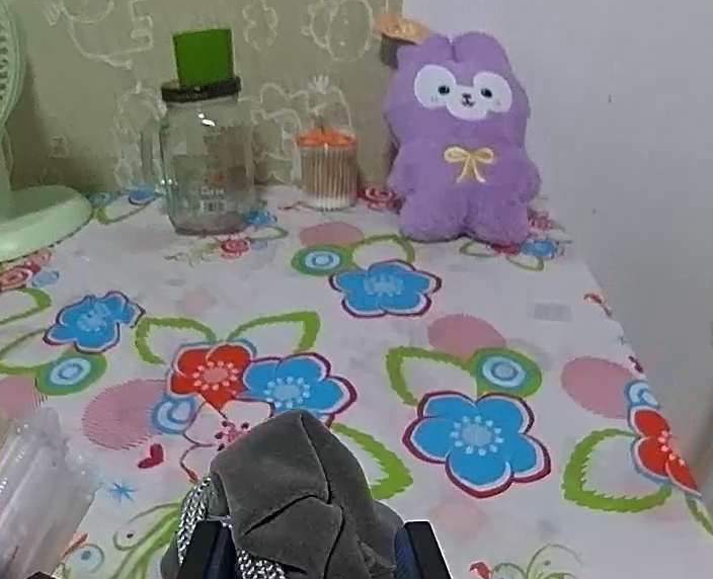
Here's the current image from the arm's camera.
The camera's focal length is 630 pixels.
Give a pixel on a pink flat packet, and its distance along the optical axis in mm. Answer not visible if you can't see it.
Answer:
not visible
If I'm looking through this camera, how far away is point (106, 97), in mm? Digits only.
Answer:
639
At which pixel can you see a small swab jar, and how far away, in mm? Answer not visible if you can't see it.
Answer:
(328, 166), 590 millimeters
What distance separates point (635, 373) from the camera, in mm? Digits only.
Answer:
386
Give the pixel coordinates of a purple plush rabbit. Answer not visible if you can't see it.
Answer:
(457, 146)
